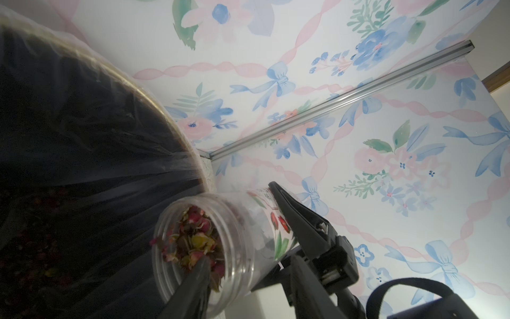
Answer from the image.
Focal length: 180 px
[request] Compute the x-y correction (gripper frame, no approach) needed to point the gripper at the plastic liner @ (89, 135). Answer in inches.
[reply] Left by 6.4 inches and up by 1.2 inches.
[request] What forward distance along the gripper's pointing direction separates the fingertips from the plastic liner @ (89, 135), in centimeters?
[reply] 11.0 centimeters.
